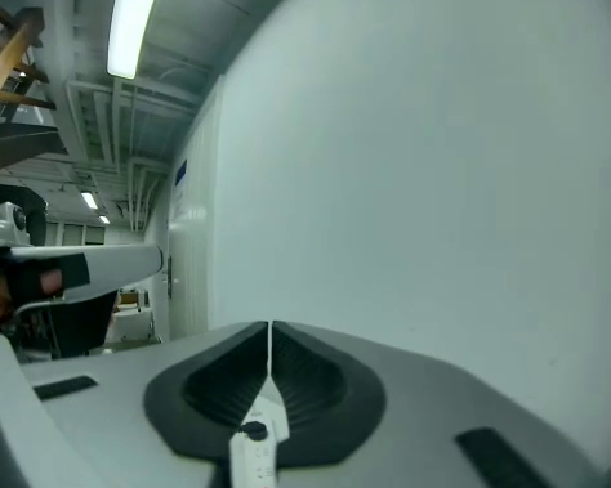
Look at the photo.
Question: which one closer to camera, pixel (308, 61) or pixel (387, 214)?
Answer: pixel (387, 214)

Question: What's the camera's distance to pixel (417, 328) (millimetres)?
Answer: 249 mm

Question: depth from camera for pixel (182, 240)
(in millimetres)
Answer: 1002 mm

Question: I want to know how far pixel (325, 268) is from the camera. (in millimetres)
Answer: 356 mm

